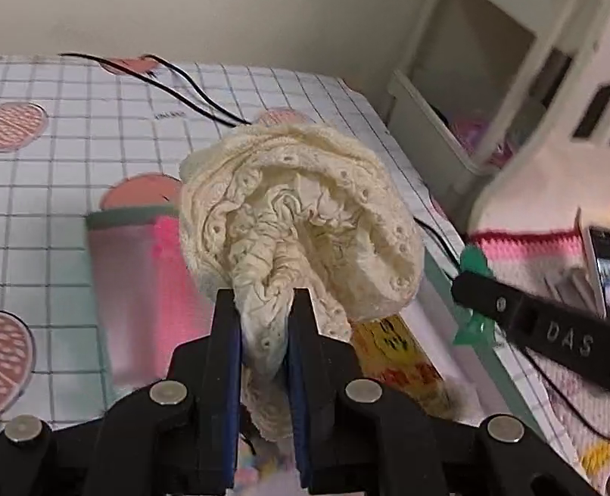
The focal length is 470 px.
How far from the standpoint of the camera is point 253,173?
11.7 cm

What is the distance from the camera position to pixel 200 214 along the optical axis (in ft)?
0.395

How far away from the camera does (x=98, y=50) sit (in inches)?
18.01

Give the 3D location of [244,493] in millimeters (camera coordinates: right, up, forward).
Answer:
(-28, -127, 214)

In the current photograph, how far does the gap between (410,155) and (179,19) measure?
1.111 ft

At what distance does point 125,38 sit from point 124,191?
0.810 feet

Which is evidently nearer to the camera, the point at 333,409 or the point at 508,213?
the point at 333,409

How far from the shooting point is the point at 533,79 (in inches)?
15.72

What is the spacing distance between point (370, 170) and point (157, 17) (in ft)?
1.458

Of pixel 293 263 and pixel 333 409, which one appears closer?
pixel 333 409

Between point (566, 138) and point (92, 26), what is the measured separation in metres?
0.499

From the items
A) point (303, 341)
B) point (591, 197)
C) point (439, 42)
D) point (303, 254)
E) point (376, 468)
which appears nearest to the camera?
point (376, 468)

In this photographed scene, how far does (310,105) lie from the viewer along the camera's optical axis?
0.483 meters

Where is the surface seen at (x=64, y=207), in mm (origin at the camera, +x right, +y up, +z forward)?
(-167, 25, 293)

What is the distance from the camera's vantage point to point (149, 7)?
44.2 cm

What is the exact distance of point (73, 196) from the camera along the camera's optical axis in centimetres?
30.2

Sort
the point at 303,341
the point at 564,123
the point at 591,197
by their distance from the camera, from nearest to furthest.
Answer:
the point at 303,341, the point at 564,123, the point at 591,197

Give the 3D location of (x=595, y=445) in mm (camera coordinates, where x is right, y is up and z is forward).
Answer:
(239, -169, 303)

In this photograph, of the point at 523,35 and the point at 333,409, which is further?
the point at 523,35

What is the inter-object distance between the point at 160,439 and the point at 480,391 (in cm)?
27.7

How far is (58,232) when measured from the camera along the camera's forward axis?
10.95 inches

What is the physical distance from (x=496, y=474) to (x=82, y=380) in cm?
22.2

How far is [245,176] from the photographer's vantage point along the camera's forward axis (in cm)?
11.7
